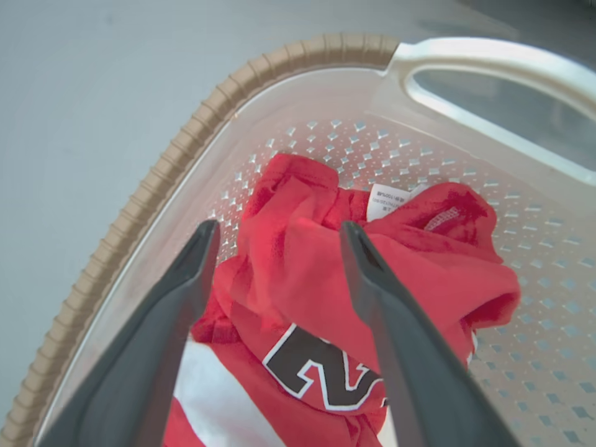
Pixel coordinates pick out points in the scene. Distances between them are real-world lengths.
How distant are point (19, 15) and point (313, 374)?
0.436m

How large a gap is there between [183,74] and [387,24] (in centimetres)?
20.1

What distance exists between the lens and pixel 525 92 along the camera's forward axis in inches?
11.08

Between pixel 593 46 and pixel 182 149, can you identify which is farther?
pixel 593 46

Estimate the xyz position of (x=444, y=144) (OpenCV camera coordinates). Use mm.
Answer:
(72, -39, 156)

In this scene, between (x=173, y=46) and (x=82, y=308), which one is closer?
(x=82, y=308)

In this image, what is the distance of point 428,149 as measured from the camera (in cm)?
16.4

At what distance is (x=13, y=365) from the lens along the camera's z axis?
0.235 metres

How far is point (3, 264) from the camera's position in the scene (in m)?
0.244

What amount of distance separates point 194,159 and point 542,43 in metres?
0.351

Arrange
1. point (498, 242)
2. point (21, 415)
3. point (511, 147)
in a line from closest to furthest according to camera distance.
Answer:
point (21, 415) → point (511, 147) → point (498, 242)

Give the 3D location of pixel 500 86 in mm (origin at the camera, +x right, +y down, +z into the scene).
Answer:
(182, -123, 281)

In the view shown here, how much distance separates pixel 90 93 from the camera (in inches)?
10.54

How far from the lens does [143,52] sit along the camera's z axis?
276 mm

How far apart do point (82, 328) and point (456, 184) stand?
0.644 feet

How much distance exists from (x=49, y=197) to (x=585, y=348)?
39.3cm

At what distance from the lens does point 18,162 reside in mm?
256

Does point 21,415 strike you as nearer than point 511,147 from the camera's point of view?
Yes

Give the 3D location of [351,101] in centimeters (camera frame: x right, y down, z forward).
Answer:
(2.7, -6.1, 15.4)

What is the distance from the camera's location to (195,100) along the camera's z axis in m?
0.272

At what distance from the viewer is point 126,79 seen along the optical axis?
271 millimetres

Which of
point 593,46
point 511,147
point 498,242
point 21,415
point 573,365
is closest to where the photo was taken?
point 21,415

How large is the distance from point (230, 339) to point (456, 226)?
147mm
